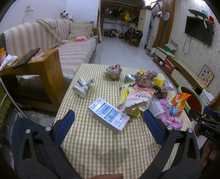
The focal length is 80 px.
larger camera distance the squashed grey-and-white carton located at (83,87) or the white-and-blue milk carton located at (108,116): The squashed grey-and-white carton
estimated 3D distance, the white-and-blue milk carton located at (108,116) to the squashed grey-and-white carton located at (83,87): 5 inches
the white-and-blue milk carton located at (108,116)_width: 2 inches
